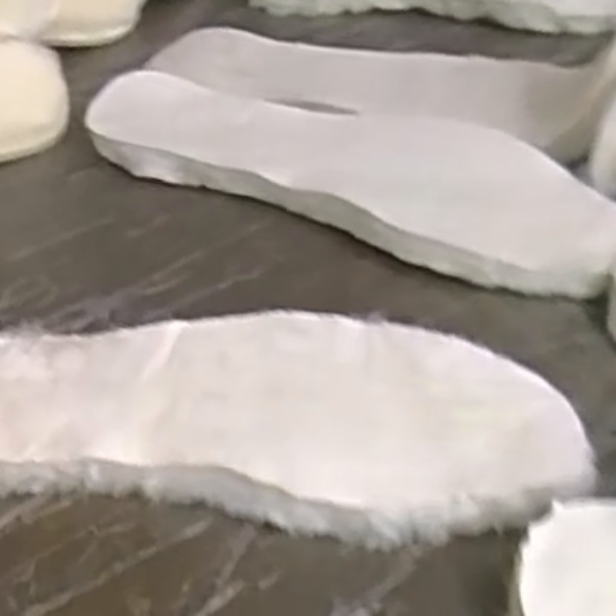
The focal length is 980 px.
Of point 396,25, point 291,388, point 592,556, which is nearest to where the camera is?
point 592,556

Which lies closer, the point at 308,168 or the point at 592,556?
the point at 592,556

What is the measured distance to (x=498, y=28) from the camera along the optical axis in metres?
0.64

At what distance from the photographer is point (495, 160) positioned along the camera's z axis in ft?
1.59

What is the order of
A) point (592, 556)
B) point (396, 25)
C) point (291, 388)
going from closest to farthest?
point (592, 556) < point (291, 388) < point (396, 25)

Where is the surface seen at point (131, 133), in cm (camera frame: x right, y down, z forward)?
(-9.1, -8.9, 50.3)

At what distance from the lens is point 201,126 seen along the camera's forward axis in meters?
0.51

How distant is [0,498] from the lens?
34.1cm

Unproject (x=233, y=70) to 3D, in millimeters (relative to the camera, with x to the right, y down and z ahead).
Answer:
(-42, -131, 549)

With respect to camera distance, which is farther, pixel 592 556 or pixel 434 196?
pixel 434 196

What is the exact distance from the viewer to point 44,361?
0.38 metres

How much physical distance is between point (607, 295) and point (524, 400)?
3.45 inches

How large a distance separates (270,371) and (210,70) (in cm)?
23.9

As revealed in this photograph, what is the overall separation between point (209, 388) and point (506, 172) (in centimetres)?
19.3

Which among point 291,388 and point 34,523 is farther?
point 291,388

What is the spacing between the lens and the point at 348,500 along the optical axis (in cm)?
33.1

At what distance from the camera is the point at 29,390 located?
0.36 metres

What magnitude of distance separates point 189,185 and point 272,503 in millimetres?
214

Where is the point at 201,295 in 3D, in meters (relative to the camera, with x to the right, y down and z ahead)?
(-0.049, -0.006, 0.444)

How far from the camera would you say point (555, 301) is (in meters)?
0.45

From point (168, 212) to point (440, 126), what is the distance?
0.14m

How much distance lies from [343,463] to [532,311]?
14.1 centimetres

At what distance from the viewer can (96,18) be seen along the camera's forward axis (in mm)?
591
